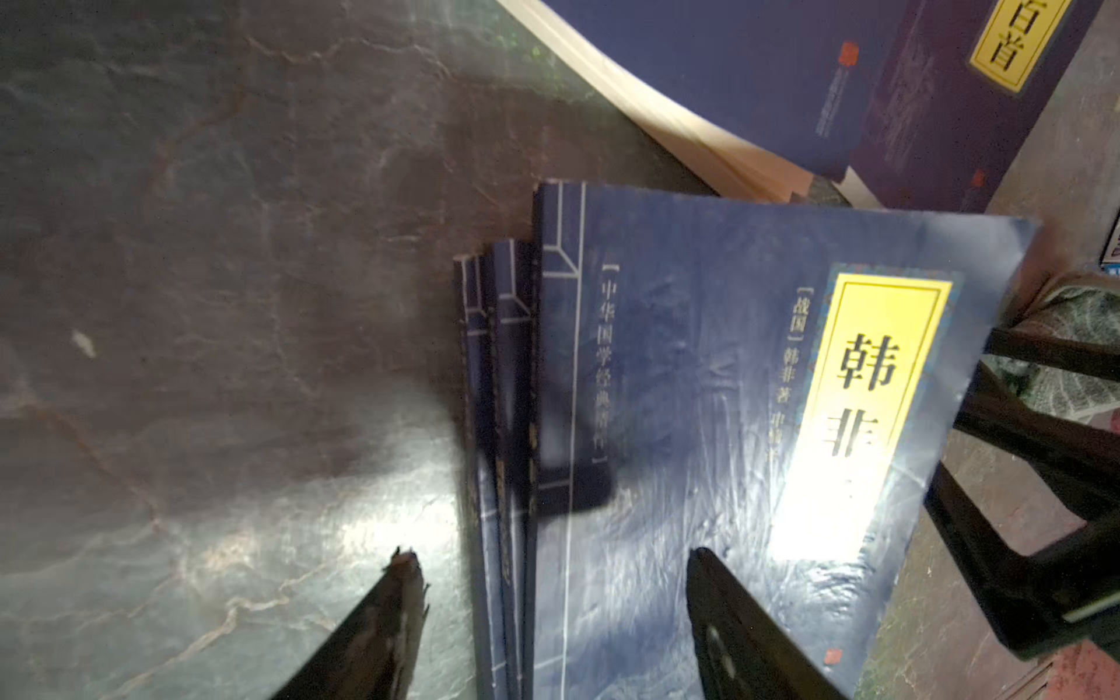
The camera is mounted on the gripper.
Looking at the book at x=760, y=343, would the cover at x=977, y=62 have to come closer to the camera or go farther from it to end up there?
closer
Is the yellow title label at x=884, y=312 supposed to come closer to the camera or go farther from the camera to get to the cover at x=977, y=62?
farther
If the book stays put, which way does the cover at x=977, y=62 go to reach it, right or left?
left
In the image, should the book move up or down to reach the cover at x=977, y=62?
up
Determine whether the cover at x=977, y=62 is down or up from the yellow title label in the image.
up
